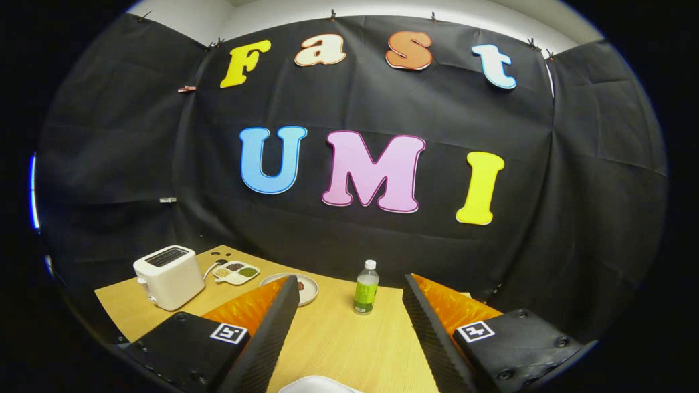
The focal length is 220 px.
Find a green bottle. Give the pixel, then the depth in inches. (365,287), 22.7 inches
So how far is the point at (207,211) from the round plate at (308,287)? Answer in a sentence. The round plate at (308,287) lies at a distance from the point at (207,211) of about 30.5 inches.
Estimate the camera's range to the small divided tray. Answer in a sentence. Measured from the camera, the small divided tray is 29.5 inches away.
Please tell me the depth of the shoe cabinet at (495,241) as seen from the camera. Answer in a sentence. I'd need a view that shows the shoe cabinet, and this one doesn't.
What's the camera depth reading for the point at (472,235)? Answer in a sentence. The distance from the camera to the point at (472,235) is 30.3 inches.
